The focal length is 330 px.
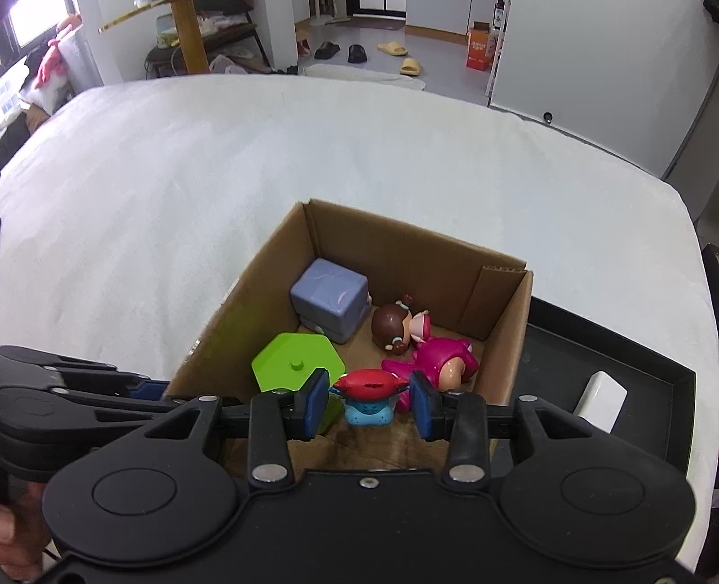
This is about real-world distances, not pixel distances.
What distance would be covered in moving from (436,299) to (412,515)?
19.5 centimetres

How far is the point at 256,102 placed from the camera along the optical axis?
49.2 cm

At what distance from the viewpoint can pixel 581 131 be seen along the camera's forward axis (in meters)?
1.13

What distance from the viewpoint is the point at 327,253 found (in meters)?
0.24

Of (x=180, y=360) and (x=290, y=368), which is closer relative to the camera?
(x=290, y=368)

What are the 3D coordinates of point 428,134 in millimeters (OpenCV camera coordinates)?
(82, -228, 424)

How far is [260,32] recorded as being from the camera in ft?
3.92

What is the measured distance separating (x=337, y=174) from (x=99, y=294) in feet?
1.04

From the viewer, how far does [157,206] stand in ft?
1.17

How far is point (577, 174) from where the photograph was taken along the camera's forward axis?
388 millimetres

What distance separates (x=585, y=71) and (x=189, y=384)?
1.55m

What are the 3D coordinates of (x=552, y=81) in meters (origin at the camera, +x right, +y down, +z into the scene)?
(0.756, -0.900, 1.021)

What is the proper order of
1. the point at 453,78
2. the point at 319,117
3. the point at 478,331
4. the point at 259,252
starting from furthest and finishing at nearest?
the point at 453,78 > the point at 319,117 > the point at 478,331 > the point at 259,252

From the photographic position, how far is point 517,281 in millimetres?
187

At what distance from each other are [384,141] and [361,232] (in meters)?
0.26

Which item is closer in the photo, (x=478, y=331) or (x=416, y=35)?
(x=478, y=331)

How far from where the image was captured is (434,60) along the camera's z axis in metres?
1.61

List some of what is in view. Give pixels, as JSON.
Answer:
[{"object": "box", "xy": [503, 360]}]
